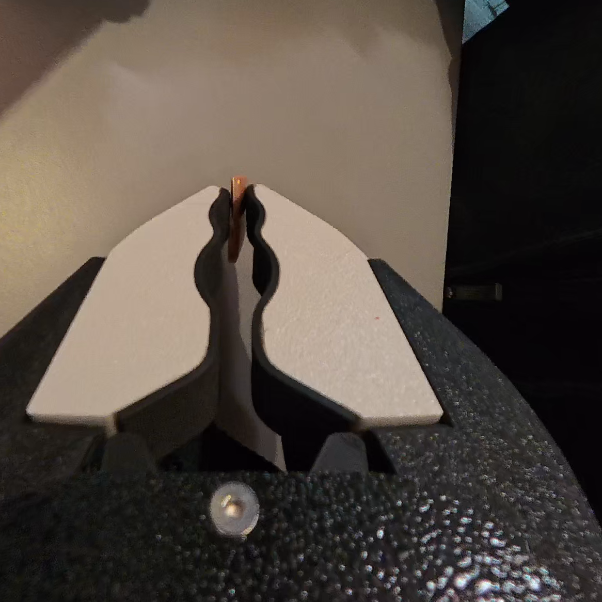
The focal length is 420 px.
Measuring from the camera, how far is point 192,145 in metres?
0.151

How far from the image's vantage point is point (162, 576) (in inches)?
1.89

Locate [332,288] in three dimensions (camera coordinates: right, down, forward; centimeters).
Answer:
(0.6, -0.4, 8.9)

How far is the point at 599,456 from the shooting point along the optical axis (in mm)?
205

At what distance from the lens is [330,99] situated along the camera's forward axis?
209mm

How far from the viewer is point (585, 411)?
0.683 feet

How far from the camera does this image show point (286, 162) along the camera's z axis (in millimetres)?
183

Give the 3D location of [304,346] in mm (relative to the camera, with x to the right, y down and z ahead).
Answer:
(0, 7, 77)

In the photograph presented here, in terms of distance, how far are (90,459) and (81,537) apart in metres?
0.013

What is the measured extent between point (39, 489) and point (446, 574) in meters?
0.049

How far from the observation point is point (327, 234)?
0.338 ft

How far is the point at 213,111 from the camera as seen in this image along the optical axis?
159 mm

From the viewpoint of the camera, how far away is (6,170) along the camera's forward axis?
10.8cm

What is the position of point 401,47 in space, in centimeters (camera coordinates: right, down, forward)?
(6.6, -17.1, 26.2)
